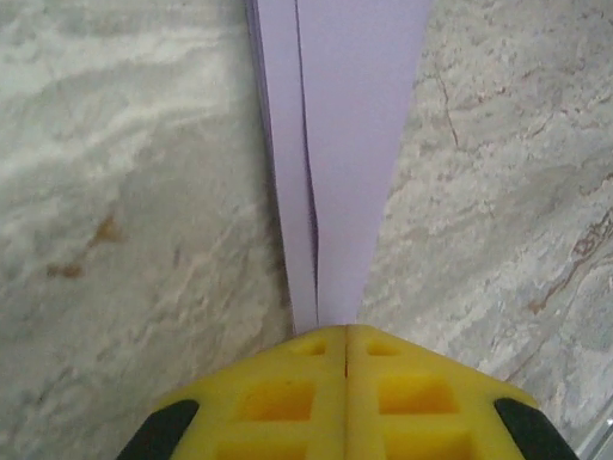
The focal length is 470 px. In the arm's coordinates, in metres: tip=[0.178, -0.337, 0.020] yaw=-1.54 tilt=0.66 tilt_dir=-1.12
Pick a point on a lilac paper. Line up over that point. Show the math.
Lilac paper: pixel (361, 68)
Going straight down, the gripper lands at: (324, 337)
Error right in the image: about 0.007 m
Error up in the image: about 0.056 m
Image right, in the arm's axes = (cos(yaw), sin(yaw)) = (cos(-1.54), sin(-1.54)) = (0.031, -1.000)
Image up, in the arm's axes = (-sin(yaw), cos(yaw)) = (1.000, 0.031)
Move = error right * image right + error up * image up = 0.007 * (0.031, -1.000) + 0.056 * (1.000, 0.031) = (0.056, -0.005) m
New position = tip + move = (0.178, -0.337) + (0.056, -0.005) = (0.234, -0.342) m
Distance to move = sqrt(0.056^2 + (-0.005)^2) = 0.056 m
Already lined up (within 0.02 m)? 0.056 >= 0.02, so no
